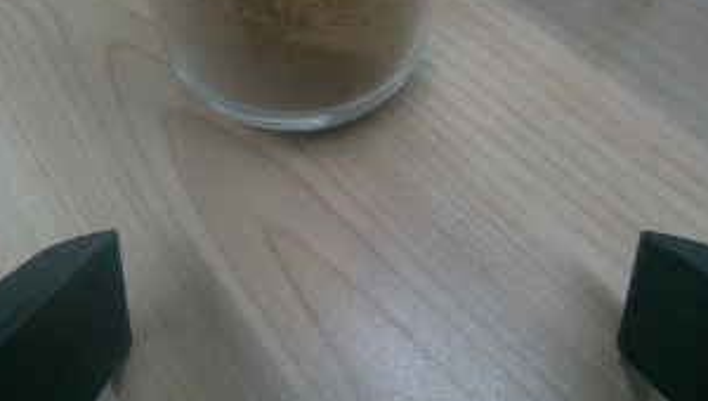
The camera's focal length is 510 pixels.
- How distant is the surface at (107, 90) from the surface at (289, 206), in millimeters?
- 60 millimeters
- What distance is the surface at (666, 196) from the camera at, in millimeters?
- 121 millimeters
- Estimate the true distance between the surface at (515, 142) and the surface at (138, 194). Measure in millimeters.
- 91 millimeters
- does the surface at (107, 90) exceed 70 millimeters in distance from the camera
- yes
- So how far away from us is the surface at (289, 206) in this picture, in millimeters?
- 117 millimeters
- please estimate depth for the surface at (515, 142)
Measure in millimeters.
- 127 millimeters
